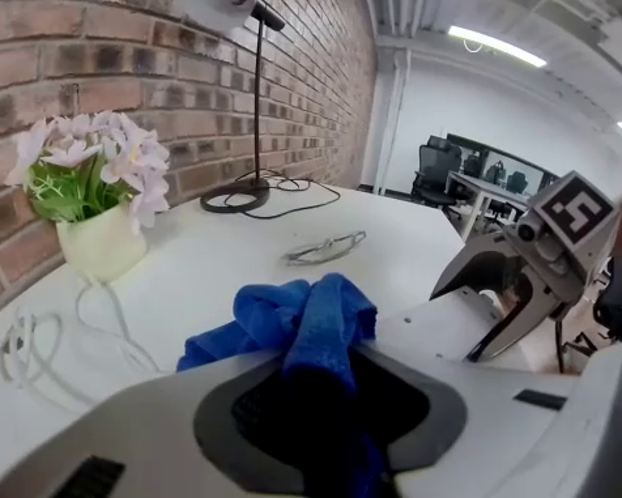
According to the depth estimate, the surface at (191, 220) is 328 mm from the camera.
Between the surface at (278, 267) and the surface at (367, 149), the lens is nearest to the surface at (278, 267).
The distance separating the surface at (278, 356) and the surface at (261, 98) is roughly 688 mm.
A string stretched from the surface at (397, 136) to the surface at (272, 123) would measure 3099 mm.
